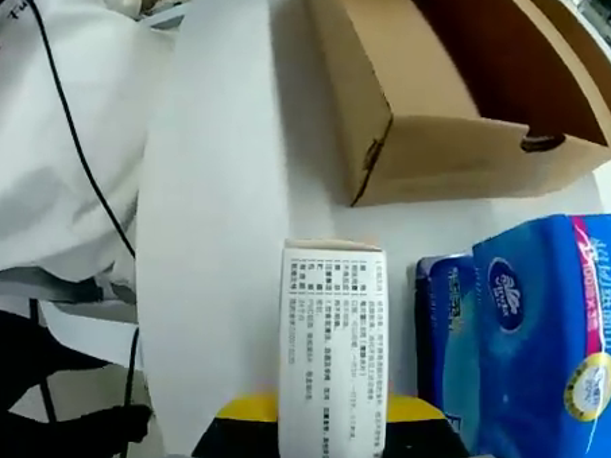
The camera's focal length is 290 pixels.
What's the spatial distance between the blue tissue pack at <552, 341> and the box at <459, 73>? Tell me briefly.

24.7 cm or so.

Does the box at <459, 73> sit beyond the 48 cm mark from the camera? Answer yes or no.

no

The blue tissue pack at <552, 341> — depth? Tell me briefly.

Maybe 4.6 cm.

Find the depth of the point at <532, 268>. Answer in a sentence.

It's about 5.7 cm away.

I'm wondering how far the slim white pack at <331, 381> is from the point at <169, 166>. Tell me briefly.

Around 17.7 cm, point to point.

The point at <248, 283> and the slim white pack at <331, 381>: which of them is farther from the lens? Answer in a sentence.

The point at <248, 283> is the more distant one.

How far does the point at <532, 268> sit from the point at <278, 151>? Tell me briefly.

Best guess: 15.7 cm.

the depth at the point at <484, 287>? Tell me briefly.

Looks like 8.4 cm.

